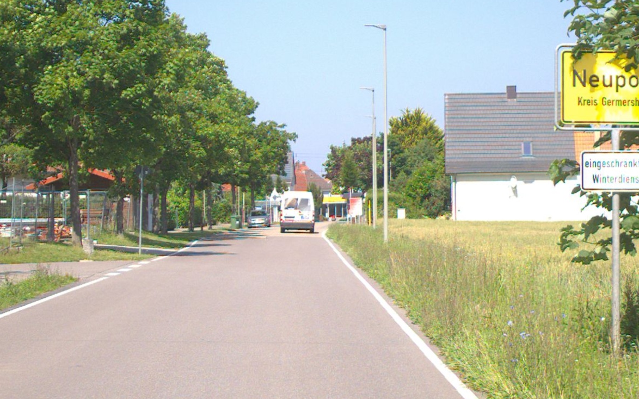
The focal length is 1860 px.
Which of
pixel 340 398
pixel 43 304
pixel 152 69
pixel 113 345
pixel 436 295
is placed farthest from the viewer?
pixel 152 69

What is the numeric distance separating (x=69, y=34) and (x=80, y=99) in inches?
84.6

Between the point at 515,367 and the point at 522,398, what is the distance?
1603 millimetres

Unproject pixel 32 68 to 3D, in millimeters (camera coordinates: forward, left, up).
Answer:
(54850, 8427, 3839)

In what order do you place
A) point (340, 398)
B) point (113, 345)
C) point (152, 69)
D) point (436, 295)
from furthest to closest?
point (152, 69), point (436, 295), point (113, 345), point (340, 398)

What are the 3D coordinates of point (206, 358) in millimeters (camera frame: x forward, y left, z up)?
(19077, 1163, -1618)

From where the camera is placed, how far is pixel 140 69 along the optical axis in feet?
187

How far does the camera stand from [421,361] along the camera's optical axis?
1866 centimetres

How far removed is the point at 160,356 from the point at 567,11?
6349 millimetres

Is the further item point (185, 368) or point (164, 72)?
point (164, 72)

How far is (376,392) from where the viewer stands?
15.6 meters

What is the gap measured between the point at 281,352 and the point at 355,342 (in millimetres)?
1498

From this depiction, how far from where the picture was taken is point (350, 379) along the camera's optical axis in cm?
1665

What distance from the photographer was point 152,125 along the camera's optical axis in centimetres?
5879

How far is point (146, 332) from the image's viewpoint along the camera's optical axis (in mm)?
22786

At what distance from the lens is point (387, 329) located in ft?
77.2

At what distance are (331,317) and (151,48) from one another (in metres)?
31.9

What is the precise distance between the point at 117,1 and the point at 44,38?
182 inches

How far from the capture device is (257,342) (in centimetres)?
2099

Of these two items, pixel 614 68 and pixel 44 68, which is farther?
pixel 44 68

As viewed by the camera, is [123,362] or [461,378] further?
[123,362]

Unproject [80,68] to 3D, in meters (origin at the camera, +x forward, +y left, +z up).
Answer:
(55.79, 7.13, 3.89)

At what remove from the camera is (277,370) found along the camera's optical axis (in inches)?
688
